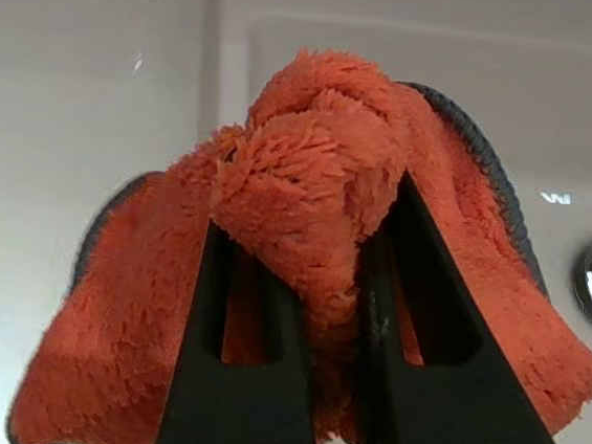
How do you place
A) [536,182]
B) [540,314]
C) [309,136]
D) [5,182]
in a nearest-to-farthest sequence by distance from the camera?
[309,136]
[540,314]
[5,182]
[536,182]

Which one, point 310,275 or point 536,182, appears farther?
point 536,182

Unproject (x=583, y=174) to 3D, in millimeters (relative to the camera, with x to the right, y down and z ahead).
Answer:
(211, -36, 517)

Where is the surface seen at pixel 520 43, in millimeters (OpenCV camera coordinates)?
(137, -110, 424)

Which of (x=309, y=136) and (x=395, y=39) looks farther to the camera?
(x=395, y=39)

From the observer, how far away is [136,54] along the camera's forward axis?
0.418 m

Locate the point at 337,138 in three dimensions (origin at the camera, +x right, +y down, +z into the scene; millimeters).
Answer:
(6, -11, 93)

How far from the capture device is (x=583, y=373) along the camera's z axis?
12.3 cm

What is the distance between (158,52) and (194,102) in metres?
0.042

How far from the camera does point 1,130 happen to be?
1.258 feet

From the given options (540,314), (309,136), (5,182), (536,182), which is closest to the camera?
(309,136)

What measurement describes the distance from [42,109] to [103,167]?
2.03 inches

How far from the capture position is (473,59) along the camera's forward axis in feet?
1.419

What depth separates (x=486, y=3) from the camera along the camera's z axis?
1.372 feet

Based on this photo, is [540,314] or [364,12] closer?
[540,314]

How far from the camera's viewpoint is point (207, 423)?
0.251ft

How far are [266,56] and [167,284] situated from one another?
1.015 feet

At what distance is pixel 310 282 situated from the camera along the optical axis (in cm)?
9.4

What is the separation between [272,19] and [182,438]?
347 mm

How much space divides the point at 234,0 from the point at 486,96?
0.184 meters

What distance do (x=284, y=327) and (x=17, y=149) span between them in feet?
1.106

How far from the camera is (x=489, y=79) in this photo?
447 millimetres

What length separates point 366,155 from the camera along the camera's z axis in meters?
0.092
